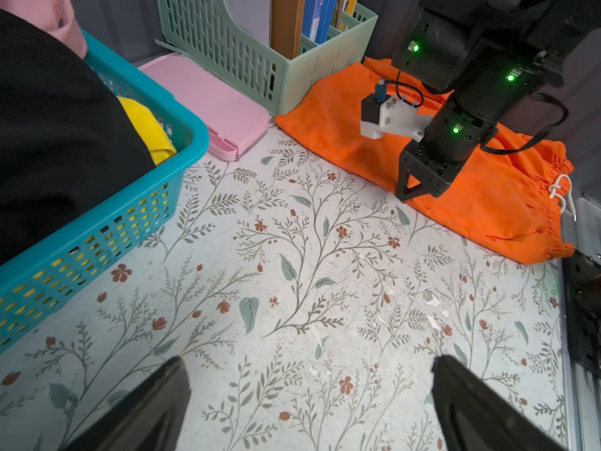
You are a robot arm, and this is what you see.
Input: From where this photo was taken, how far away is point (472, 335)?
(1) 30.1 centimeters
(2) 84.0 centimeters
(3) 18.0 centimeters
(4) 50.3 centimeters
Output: 1
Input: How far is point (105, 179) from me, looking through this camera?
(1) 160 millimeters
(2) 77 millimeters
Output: 1
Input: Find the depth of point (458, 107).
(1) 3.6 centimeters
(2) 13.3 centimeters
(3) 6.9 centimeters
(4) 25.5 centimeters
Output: 4
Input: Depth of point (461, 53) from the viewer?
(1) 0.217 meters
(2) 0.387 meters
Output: 1
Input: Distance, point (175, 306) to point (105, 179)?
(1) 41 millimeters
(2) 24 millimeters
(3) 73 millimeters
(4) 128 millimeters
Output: 4
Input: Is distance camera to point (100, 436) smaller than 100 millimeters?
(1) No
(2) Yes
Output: 2
